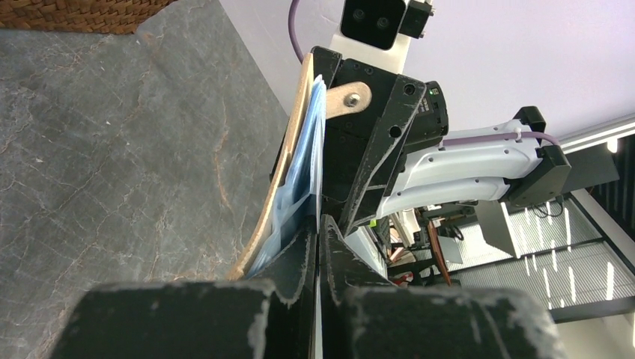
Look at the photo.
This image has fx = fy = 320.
Prompt: What left-right shift would put the TCP in line with the basket @ x=106, y=16?
[A] left 19 centimeters
[B] right 19 centimeters
Response: [A]

Prompt: Would the hand remain short of the basket @ x=106, y=16 following a 10 centimeters forward move along its axis?
[A] Yes
[B] No
Response: [A]

